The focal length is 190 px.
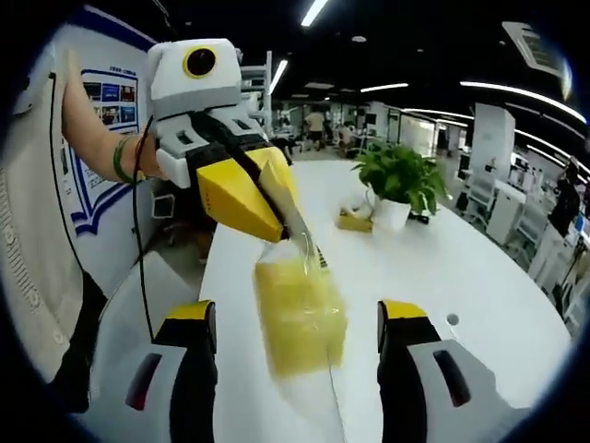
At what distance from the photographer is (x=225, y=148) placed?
10.0 cm

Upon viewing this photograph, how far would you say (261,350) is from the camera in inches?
12.32

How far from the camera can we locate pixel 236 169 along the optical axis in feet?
0.284

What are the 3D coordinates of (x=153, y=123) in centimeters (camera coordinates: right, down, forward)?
(-11.1, -7.4, 10.7)

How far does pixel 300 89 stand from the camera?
5.096 metres

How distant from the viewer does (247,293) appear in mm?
445

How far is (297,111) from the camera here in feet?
17.722

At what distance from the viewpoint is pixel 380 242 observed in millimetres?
634

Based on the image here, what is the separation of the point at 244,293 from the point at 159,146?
42.2 centimetres

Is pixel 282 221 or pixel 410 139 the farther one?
pixel 410 139

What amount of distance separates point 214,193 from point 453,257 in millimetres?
761

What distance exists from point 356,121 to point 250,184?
6.354 metres

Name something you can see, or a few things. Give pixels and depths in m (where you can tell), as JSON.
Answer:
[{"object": "white counter", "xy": [396, 268], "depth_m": 0.513}, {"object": "small yellow block", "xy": [355, 221], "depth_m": 0.680}, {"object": "clear bag", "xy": [300, 312]}, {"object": "potted plant", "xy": [399, 183], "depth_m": 0.555}, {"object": "forearm", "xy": [97, 129]}]

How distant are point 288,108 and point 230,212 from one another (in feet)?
20.657

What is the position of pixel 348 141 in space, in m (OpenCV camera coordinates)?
(1.554, -2.312, 5.404)

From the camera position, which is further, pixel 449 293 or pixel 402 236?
pixel 402 236

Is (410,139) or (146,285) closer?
(146,285)

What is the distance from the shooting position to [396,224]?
2.203 ft
